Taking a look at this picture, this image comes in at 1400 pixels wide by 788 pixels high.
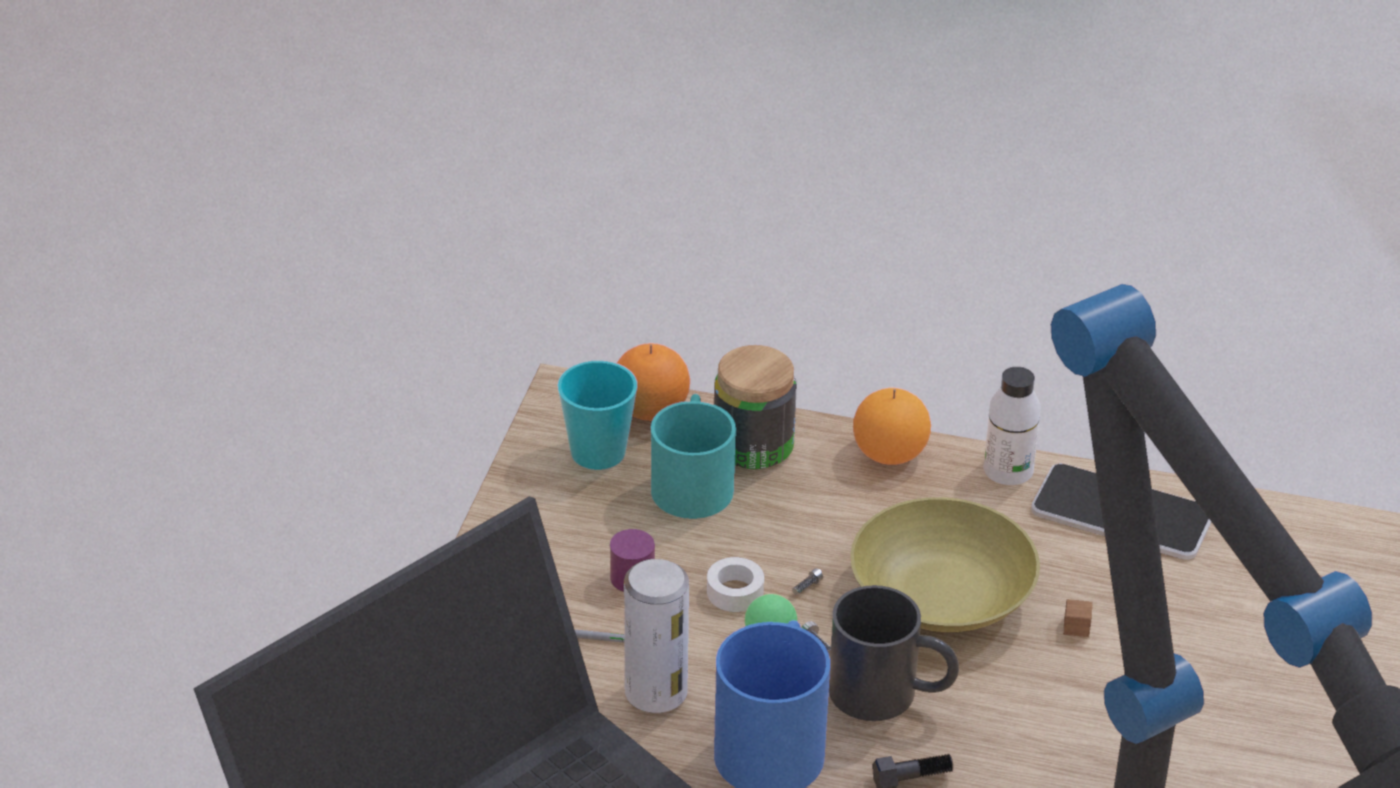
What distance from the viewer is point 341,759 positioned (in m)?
2.238

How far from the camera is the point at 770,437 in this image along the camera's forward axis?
2.626 metres

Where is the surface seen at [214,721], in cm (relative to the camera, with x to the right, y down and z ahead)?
(-36.5, 24.6, 216.0)

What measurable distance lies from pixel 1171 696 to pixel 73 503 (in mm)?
2061

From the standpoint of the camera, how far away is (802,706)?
2281 millimetres

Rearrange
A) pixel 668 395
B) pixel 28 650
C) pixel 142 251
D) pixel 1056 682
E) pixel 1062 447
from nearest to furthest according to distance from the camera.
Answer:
pixel 1056 682 < pixel 668 395 < pixel 28 650 < pixel 1062 447 < pixel 142 251

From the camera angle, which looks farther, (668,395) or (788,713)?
(668,395)

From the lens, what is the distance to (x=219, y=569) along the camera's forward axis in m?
3.746

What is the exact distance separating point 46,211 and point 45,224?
0.034 m

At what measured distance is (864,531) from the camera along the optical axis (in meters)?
2.534

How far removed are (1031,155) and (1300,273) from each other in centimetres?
48.1

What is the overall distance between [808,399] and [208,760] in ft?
3.368

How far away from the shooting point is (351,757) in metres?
2.244

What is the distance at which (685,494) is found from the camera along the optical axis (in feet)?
8.472

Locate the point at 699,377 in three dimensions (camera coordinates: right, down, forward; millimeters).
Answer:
(-1, -23, 4067)

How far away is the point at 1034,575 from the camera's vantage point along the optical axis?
8.178 ft

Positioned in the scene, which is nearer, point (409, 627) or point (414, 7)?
point (409, 627)
